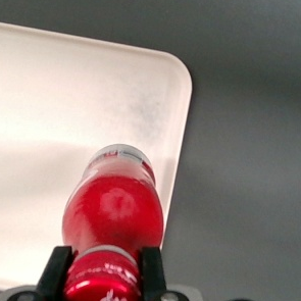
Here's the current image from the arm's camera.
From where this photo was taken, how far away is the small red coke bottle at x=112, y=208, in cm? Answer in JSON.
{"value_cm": 16.8}
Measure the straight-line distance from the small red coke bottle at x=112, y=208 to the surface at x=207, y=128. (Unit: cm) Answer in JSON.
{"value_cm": 25.5}
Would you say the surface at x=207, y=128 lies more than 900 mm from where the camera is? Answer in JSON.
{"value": false}
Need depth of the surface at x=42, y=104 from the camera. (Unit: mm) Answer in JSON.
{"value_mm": 389}
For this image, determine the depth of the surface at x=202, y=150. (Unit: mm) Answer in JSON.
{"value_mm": 410}
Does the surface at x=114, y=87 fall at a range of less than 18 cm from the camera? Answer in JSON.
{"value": false}
